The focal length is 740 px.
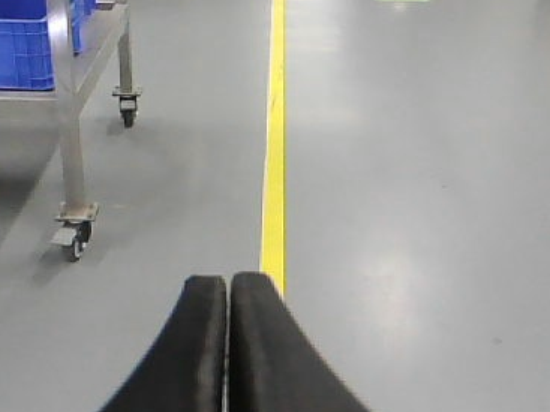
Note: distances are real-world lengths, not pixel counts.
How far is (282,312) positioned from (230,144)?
2196 mm

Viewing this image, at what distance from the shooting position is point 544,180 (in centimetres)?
217.0

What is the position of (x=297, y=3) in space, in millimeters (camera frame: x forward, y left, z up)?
(3647, -115, 1010)

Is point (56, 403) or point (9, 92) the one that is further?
point (9, 92)

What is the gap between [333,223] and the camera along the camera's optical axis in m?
1.918

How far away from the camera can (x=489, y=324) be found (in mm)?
1613

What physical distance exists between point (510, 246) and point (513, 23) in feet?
6.241

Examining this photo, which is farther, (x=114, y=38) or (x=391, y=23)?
(x=391, y=23)

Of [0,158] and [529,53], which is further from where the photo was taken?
[529,53]

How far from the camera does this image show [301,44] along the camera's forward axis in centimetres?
314.1

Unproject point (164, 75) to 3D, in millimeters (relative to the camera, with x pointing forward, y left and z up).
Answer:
(2770, 420, 495)

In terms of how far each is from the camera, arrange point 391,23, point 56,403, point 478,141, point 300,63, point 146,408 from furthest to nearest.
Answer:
1. point 391,23
2. point 300,63
3. point 478,141
4. point 56,403
5. point 146,408

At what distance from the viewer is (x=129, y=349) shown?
1.482 m

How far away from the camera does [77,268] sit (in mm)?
1701

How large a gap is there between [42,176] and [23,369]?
2.571ft

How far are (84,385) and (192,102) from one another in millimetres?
1357

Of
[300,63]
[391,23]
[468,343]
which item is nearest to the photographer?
[468,343]

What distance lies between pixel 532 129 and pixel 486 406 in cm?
130.2

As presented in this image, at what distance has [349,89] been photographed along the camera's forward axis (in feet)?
8.915

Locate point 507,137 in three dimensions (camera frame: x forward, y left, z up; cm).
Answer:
(241.7, -73.8, 22.3)

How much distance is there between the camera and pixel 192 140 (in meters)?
2.306

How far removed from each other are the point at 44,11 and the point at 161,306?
0.820 metres

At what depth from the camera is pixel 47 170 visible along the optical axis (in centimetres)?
209.8
